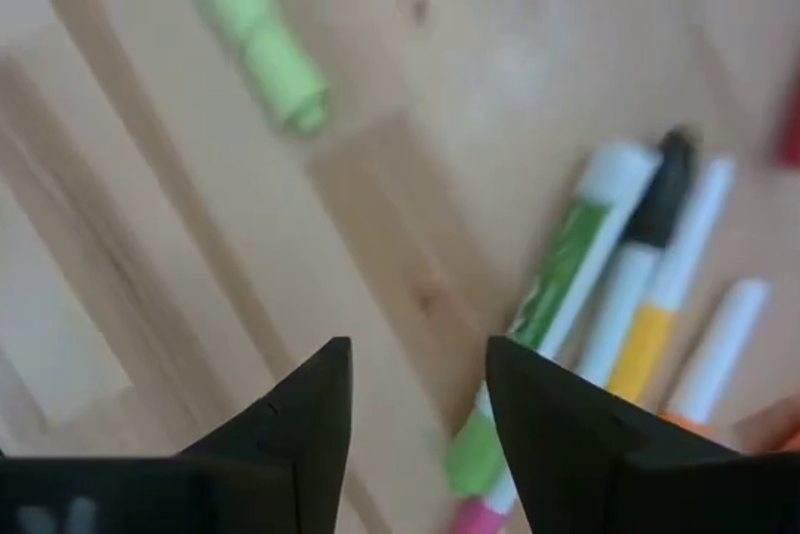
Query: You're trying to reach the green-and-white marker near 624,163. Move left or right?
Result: right
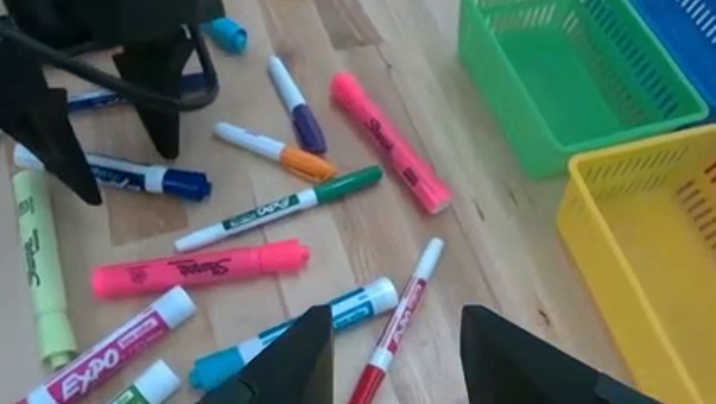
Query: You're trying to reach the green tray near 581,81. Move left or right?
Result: right
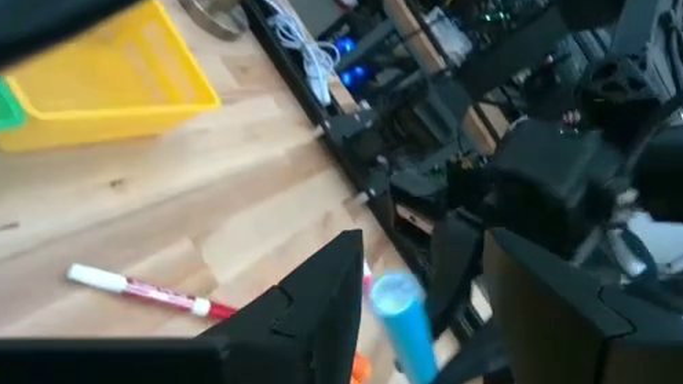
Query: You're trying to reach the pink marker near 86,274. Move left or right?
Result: left
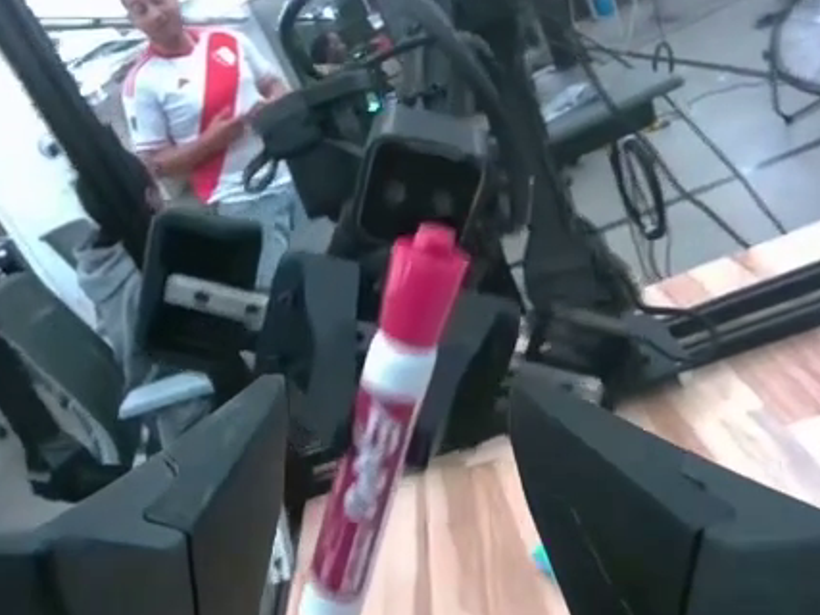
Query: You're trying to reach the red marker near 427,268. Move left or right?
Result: right
